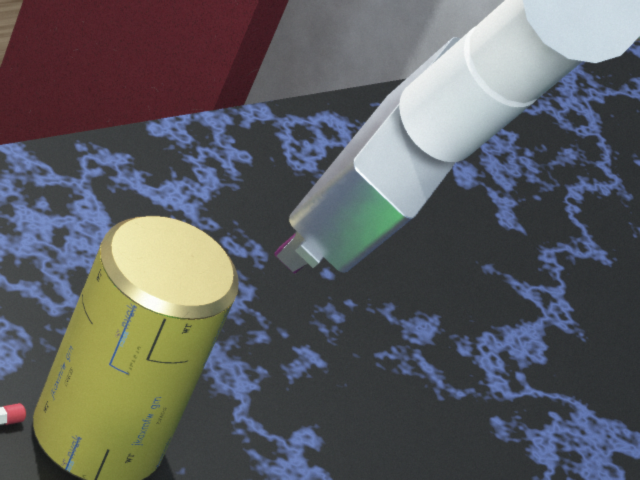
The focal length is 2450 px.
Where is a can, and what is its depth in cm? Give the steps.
Position in the image: (134, 349)
Opposite edges: (69, 323), (198, 378)
Apparent size = sqrt((198 - 69)^2 + (378 - 323)^2) = 140 px
Real size: about 6.5 cm
Distance from the camera = focal length * real size / apparent size = 2450 * 6.5 / 140 = 113.8 cm
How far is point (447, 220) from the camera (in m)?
1.417
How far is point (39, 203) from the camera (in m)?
1.302
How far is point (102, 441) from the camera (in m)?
1.142
